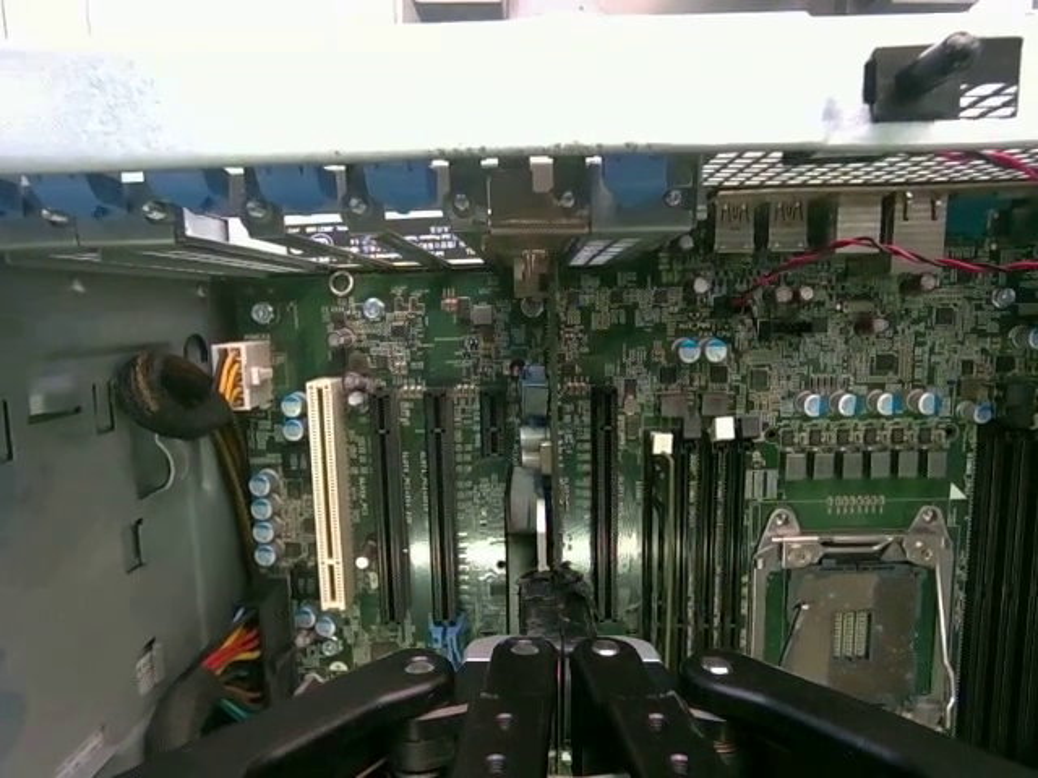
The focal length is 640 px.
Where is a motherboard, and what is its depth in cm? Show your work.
Pixel: (743, 457)
Opposite edges: (244, 423), (976, 484)
Span in the image = sqrt((976 - 244)^2 + (484 - 423)^2) = 735 px
True span: about 27.8 cm
Depth = focal length * true span / span in the image = 640 * 27.8 / 735 = 24.2 cm
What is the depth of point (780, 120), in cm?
8.2
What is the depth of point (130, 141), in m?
0.084
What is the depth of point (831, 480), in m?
0.239
